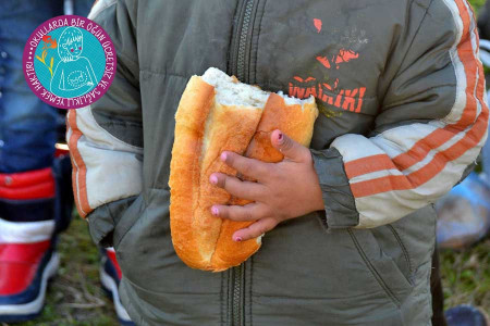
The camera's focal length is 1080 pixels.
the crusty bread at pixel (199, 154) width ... 10.9 cm
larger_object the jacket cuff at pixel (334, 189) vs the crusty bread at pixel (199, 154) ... The crusty bread
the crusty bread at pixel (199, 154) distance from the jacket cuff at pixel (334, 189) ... 14.4 cm
